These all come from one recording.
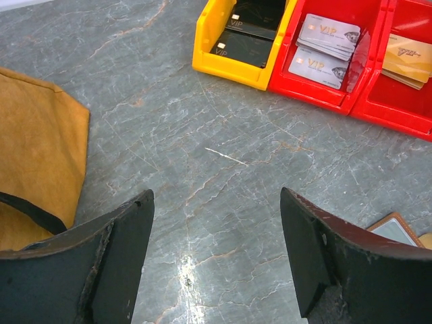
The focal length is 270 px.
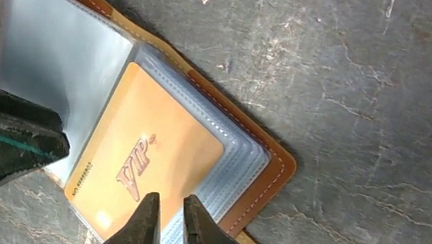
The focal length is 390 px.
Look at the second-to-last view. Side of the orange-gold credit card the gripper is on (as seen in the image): left
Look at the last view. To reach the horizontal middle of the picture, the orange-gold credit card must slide right.
